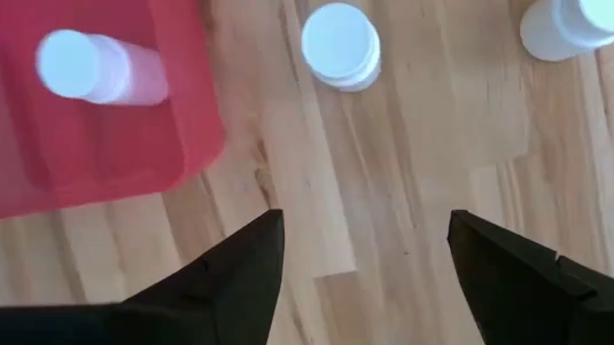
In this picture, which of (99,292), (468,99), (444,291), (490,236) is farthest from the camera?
(99,292)

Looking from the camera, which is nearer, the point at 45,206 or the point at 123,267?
the point at 45,206

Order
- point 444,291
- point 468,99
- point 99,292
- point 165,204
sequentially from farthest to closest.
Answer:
point 99,292 → point 165,204 → point 444,291 → point 468,99

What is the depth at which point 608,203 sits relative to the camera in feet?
0.73

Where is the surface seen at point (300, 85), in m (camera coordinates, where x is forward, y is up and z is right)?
(0.254, 0.060, -0.004)

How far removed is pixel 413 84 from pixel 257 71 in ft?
0.35

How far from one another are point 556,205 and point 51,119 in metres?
0.37

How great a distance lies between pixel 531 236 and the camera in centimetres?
23.5

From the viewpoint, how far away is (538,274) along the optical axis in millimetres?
64

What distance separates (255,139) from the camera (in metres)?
0.27

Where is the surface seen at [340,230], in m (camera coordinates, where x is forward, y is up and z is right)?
(0.263, -0.041, 0.024)

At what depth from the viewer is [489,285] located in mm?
81

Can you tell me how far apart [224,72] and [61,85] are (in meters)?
0.10

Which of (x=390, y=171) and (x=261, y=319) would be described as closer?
(x=261, y=319)

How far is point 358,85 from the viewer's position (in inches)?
8.37

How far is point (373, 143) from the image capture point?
0.25 meters

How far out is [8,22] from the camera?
29.4cm

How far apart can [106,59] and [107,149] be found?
0.10 metres

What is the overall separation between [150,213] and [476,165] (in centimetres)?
23.8

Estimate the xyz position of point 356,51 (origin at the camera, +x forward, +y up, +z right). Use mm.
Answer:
(175, 58, 24)

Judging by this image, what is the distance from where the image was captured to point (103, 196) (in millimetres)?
226

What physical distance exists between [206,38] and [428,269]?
223 millimetres

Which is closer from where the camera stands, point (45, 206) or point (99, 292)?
point (45, 206)
